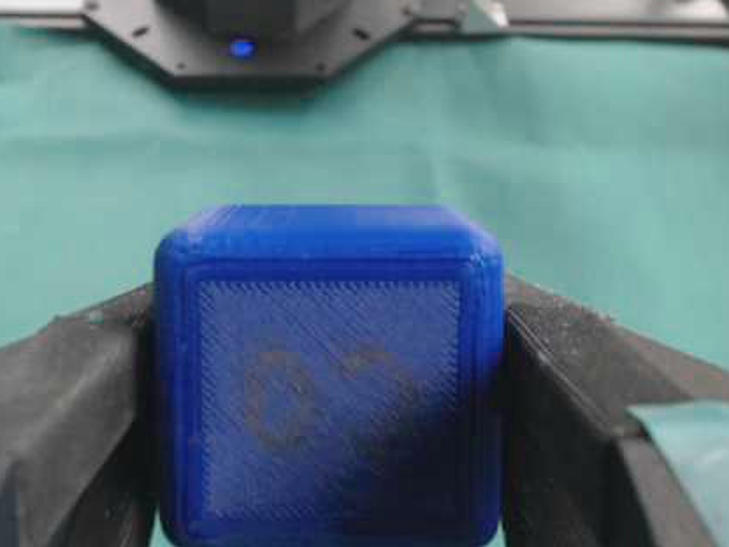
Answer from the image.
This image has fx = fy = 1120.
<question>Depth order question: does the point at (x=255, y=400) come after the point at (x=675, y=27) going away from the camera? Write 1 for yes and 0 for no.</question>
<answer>0</answer>
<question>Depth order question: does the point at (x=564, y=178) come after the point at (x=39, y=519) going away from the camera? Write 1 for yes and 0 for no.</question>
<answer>1</answer>
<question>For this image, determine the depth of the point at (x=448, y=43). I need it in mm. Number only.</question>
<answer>668</answer>
